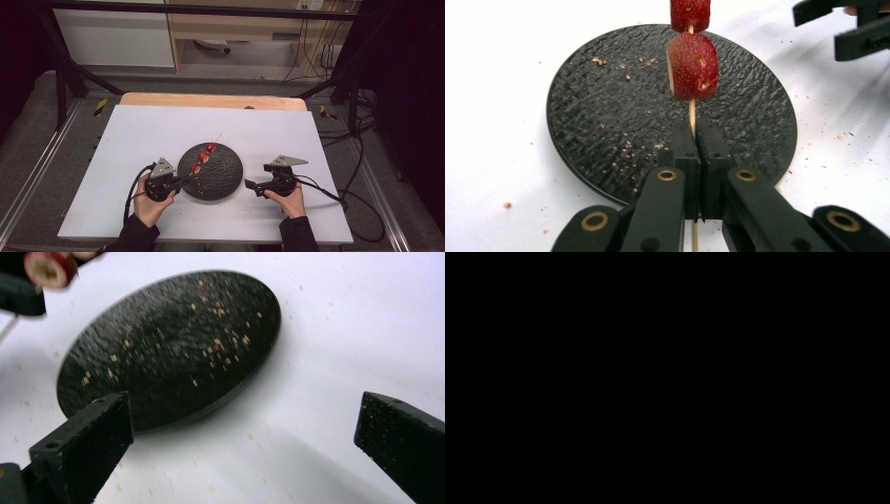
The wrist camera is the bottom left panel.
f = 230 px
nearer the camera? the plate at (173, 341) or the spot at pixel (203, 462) the spot at pixel (203, 462)
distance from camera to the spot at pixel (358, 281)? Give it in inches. 8.6 in
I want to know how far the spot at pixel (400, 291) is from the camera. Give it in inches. 7.7 in
